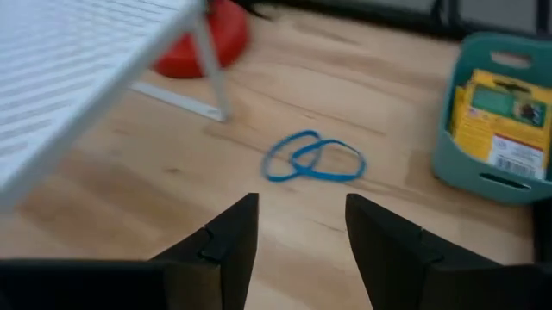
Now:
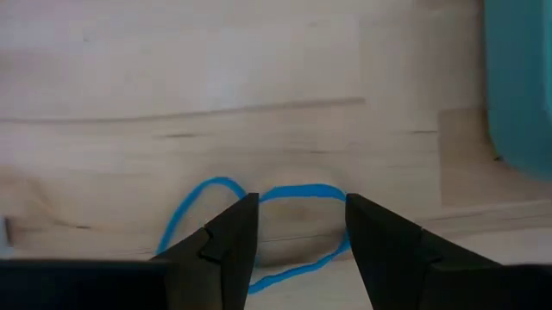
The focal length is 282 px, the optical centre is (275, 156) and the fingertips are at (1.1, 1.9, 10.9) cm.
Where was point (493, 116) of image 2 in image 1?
[435, 157]
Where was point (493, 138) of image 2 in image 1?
[434, 166]
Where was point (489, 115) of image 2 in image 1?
[432, 154]
